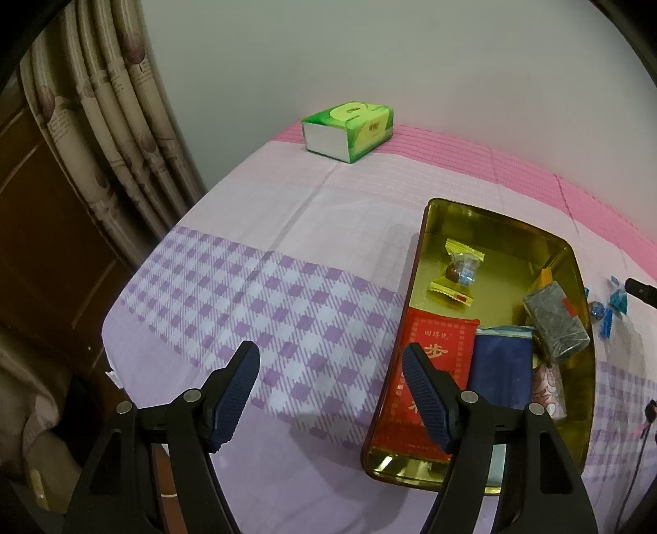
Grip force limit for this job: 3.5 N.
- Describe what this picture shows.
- Black gripper fingers reach towards a table with a purple and pink checked cloth, where a gold tray holds several packets and sweets and a green and white box sits near the wall.
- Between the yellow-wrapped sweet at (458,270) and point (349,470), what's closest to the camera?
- Point (349,470)
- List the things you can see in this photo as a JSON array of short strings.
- ["gold tray", "red packet", "dark blue packet", "yellow-wrapped sweet", "silver-grey packet", "blue-wrapped sweet", "green and white box", "checked tablecloth", "curtain", "black gripper fingers"]
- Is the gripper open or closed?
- The gripper is open.
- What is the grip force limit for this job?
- 3.5 N
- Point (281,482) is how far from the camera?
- 136 millimeters
